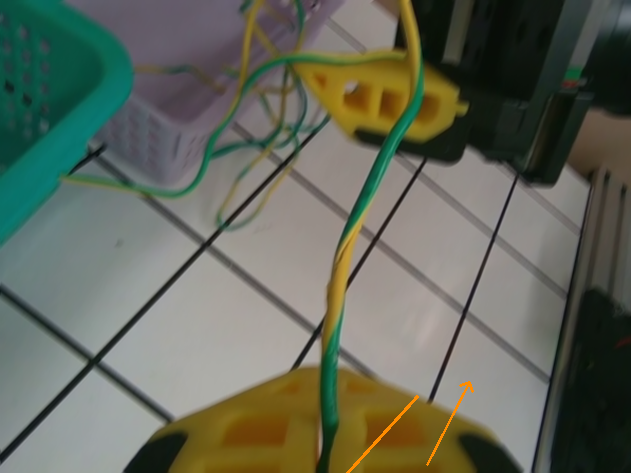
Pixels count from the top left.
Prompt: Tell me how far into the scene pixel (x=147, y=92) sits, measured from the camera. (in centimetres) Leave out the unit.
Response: 32.4

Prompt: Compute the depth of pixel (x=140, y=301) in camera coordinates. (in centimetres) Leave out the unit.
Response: 26.1

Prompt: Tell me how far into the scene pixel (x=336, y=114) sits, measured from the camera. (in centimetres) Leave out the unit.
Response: 15.2

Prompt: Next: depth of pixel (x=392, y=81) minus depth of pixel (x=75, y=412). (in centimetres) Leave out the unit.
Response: -8.3

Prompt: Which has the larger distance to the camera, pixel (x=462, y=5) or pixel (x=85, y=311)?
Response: pixel (x=85, y=311)

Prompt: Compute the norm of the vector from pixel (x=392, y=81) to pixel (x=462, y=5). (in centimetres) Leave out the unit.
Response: 5.9

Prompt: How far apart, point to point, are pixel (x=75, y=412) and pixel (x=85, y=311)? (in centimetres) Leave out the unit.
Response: 5.5

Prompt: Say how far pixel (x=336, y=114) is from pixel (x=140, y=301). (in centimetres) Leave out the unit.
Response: 18.1

